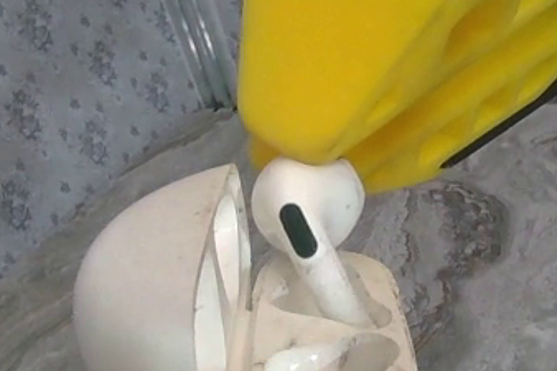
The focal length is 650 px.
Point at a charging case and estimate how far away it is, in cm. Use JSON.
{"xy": [190, 350], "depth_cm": 6.1}
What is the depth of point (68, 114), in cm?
65.7
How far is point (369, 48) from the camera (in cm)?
7.9
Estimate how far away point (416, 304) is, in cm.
41.6
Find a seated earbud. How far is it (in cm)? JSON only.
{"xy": [307, 208], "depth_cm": 8.6}
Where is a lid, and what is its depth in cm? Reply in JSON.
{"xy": [162, 284], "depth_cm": 6.4}
